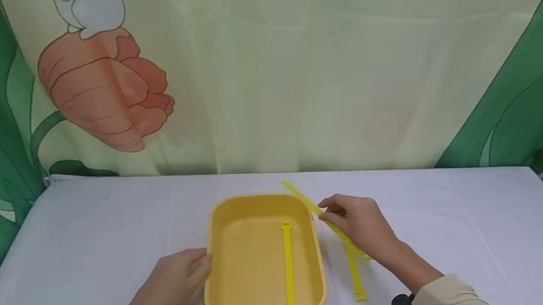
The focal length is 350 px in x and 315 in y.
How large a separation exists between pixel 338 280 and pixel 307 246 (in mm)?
79

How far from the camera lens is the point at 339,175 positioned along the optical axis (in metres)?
0.814

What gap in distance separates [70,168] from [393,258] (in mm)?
676

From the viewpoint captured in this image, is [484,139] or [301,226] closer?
[301,226]

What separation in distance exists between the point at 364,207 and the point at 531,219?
388mm

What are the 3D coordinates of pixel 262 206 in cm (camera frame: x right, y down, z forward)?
(-1.4, 9.7, 56.8)

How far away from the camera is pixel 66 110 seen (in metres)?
0.629

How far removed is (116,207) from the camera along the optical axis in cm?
65.8

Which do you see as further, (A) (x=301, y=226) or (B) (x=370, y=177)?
(B) (x=370, y=177)

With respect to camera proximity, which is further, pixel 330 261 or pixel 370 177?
pixel 370 177

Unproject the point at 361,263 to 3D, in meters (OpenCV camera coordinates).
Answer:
(0.148, 0.202, 0.547)

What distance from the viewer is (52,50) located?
21.71 inches

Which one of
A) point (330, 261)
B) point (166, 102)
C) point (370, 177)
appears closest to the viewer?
point (330, 261)

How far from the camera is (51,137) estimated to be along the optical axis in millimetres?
716

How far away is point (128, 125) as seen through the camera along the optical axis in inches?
25.98

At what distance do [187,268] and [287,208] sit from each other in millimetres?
191

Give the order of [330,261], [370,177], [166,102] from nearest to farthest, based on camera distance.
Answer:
[330,261]
[166,102]
[370,177]

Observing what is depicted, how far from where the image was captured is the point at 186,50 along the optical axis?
0.586m

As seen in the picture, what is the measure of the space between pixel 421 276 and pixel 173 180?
50.8 cm

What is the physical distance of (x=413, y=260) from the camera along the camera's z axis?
0.417 m

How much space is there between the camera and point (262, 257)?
56.1 cm

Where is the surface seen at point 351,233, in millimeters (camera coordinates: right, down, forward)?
(107, 120, 453)

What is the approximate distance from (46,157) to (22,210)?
0.433 ft
